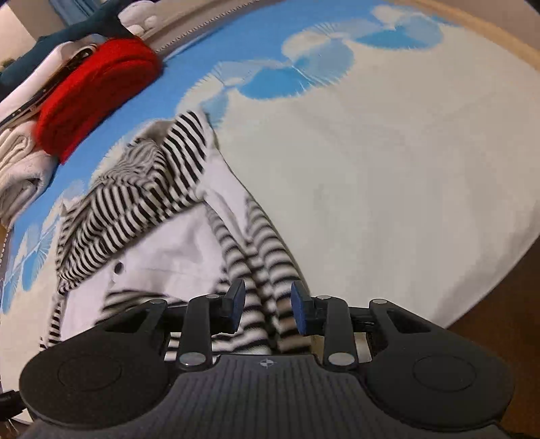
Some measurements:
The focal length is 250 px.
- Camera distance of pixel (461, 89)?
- Approx. 30.4 centimeters
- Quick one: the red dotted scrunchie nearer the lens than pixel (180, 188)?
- I can't tell, because I don't see any red dotted scrunchie.
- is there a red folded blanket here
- Yes
